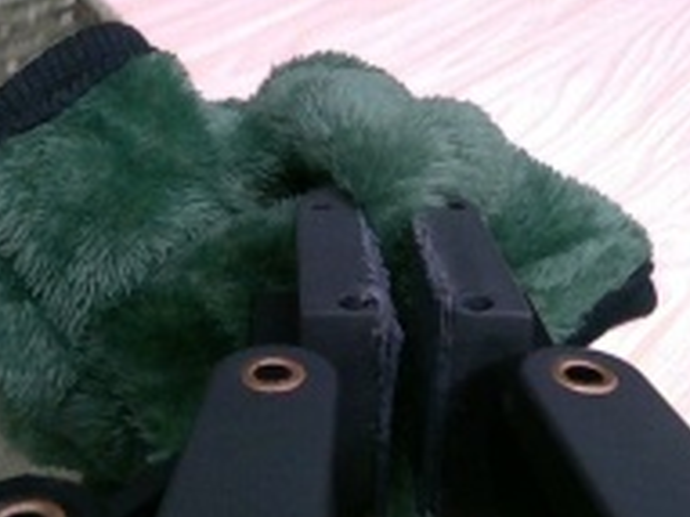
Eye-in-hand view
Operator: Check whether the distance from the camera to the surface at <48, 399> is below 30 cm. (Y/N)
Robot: Y
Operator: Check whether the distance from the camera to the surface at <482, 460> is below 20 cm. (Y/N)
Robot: Y
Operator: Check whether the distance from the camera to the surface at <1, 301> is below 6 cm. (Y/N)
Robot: N
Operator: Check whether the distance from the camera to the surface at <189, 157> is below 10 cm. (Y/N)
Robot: N
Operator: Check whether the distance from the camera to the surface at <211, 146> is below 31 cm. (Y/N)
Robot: Y
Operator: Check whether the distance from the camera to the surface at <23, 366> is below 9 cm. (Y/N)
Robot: N
